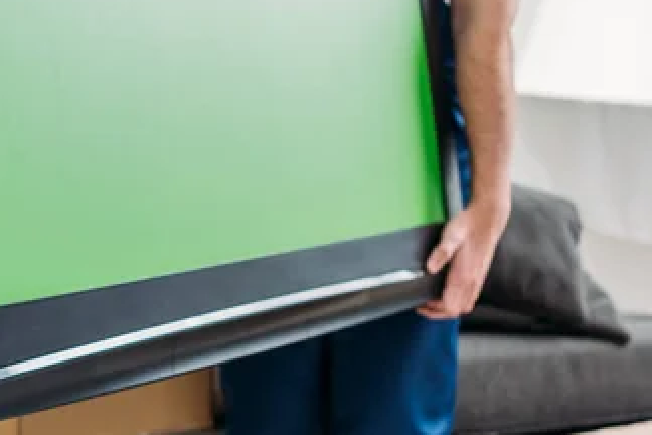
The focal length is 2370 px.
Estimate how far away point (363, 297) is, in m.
2.97
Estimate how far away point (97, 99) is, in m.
2.51
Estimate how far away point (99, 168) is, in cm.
252.2
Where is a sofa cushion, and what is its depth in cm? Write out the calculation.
Location: (544, 276)
Opposite edges: (512, 192), (566, 333)
Span in the image = sqrt((566 - 512)^2 + (333 - 192)^2) = 151 px
Actual span ≈ 23.3 cm
Depth = focal length * actual span / span in the image = 2370 * 23.3 / 151 = 365.7 cm
